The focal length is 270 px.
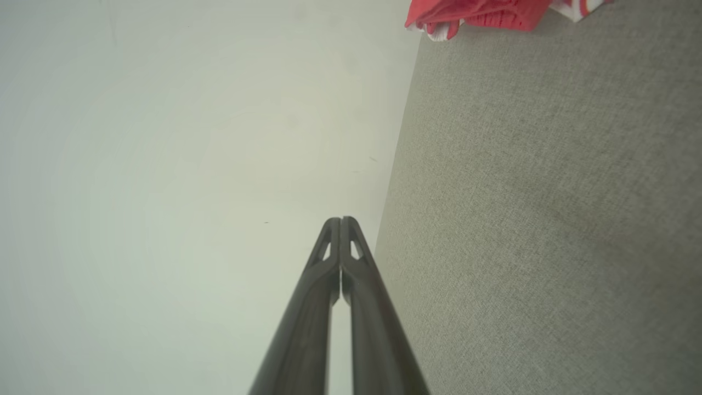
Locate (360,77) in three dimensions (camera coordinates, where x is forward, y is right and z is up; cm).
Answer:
(45.1, 1.5, 24.0)

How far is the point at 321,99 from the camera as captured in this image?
0.473m

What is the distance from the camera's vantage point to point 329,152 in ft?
1.627

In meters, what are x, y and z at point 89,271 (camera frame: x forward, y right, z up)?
(0.491, -0.507, -0.104)

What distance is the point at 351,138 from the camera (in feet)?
1.591

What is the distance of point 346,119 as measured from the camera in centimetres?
47.1

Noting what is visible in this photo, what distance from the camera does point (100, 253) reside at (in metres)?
0.482

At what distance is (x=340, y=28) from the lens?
41.8 centimetres

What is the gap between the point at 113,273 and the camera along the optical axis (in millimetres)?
497

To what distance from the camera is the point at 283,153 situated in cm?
51.0

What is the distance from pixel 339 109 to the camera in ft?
1.533
